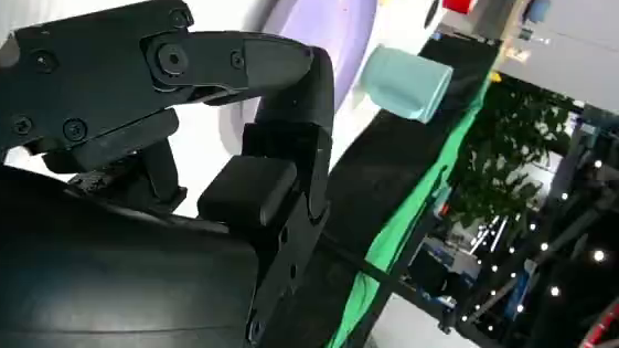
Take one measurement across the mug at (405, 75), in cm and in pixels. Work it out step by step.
Real size: about 8.0 cm
Opposite edges: (393, 114), (413, 54)
Apparent size = sqrt((413 - 393)^2 + (114 - 54)^2) = 63 px
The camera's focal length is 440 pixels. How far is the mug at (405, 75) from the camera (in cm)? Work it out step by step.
Distance from the camera = focal length * real size / apparent size = 440 * 8.0 / 63 = 55.9 cm
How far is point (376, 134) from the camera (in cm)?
108.0
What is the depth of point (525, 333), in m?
4.692
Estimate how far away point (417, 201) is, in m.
1.033
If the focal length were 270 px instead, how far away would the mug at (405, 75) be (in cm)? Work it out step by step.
Distance from the camera = focal length * real size / apparent size = 270 * 8.0 / 63 = 34.3 cm
